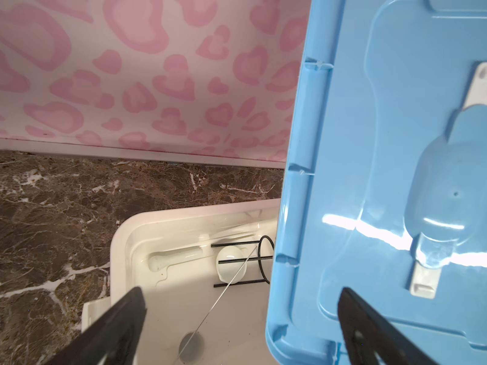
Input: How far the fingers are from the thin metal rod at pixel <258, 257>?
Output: 0.377m
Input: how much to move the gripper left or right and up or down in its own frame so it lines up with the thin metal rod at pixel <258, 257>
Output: right 0.045m / down 0.256m
